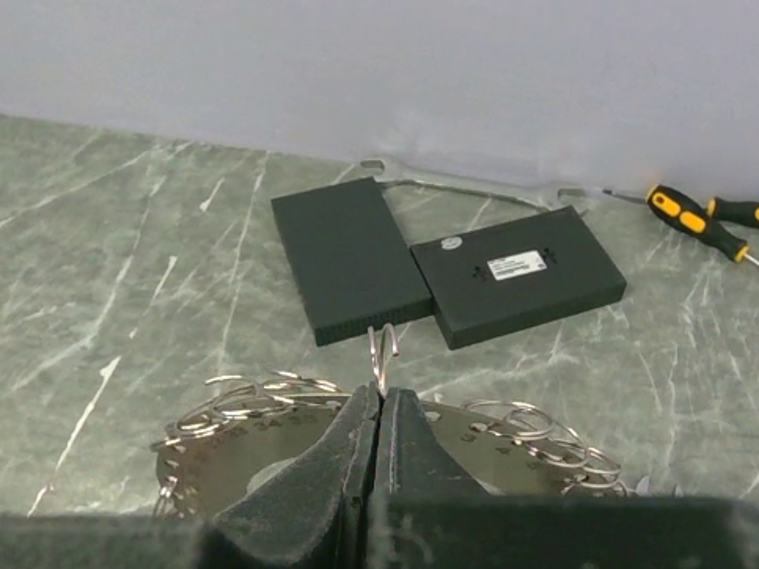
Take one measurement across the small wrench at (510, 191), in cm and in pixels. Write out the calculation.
Real size ≈ 22.3 cm
Edges: (367, 170), (588, 203)
Size in the image = sqrt((588 - 367)^2 + (203 - 170)^2) = 223 px
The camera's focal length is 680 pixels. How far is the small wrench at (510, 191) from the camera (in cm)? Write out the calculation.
Distance = focal length * real size / size in the image = 680 * 22.3 / 223 = 68.0 cm
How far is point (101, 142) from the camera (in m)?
0.720
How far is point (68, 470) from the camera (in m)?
0.489
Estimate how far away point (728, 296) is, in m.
0.594
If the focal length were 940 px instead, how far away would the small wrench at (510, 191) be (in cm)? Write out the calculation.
Distance = focal length * real size / size in the image = 940 * 22.3 / 223 = 94.0 cm
